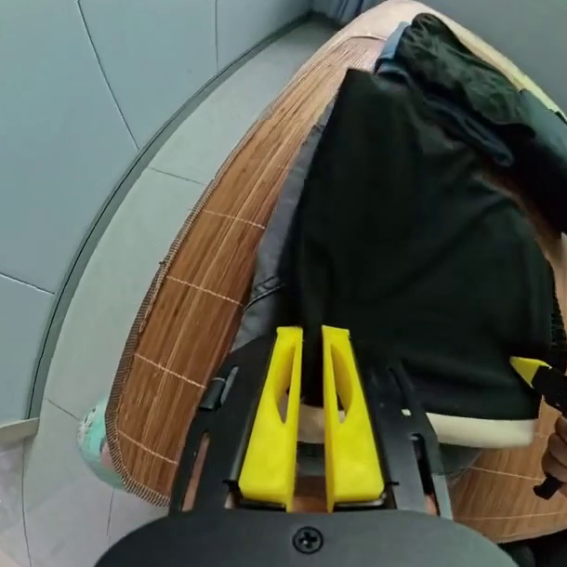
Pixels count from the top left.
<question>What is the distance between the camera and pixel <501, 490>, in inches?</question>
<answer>Around 6.7 in.</answer>
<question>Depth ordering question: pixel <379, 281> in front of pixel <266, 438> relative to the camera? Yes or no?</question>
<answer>no</answer>
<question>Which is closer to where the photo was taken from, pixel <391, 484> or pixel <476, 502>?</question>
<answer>That's pixel <391, 484>.</answer>
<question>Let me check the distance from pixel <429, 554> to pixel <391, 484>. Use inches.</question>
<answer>My estimate is 0.9 in.</answer>
